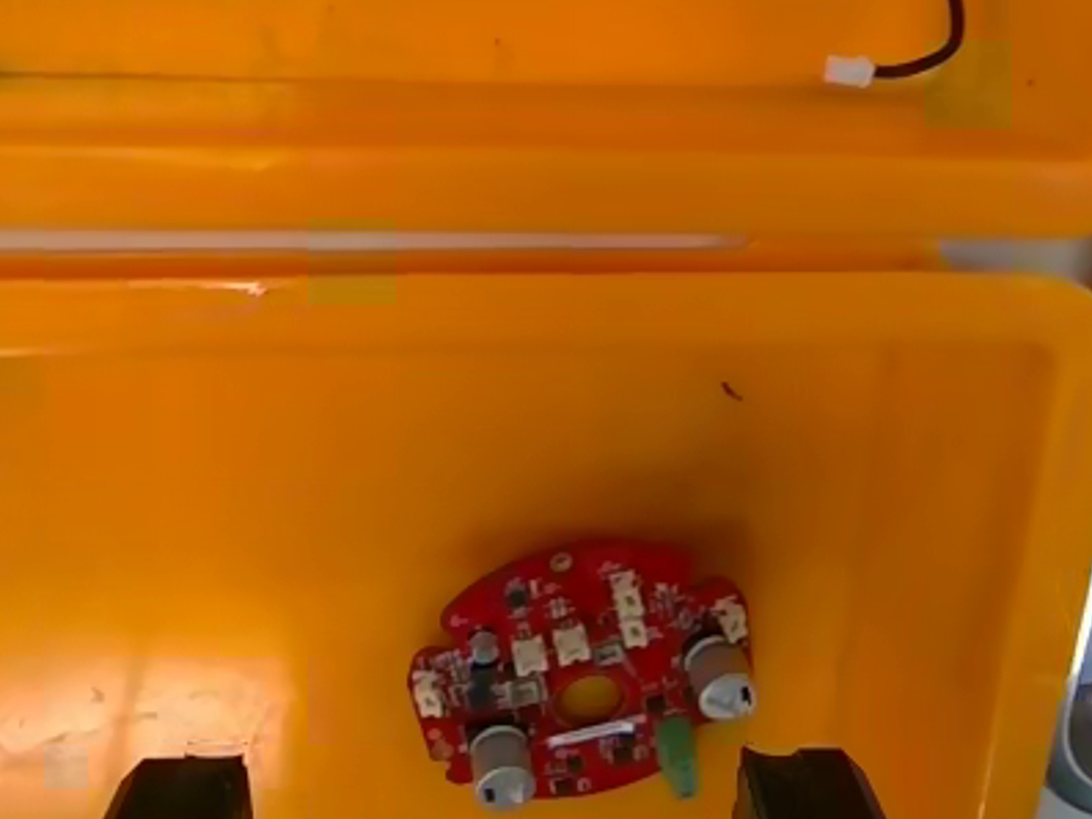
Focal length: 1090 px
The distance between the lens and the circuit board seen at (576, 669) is 11.2 inches.
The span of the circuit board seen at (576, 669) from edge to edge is 3.4 inches.
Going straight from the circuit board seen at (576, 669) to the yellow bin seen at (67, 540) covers 5.3 inches.
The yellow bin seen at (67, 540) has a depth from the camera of 10.5 inches.
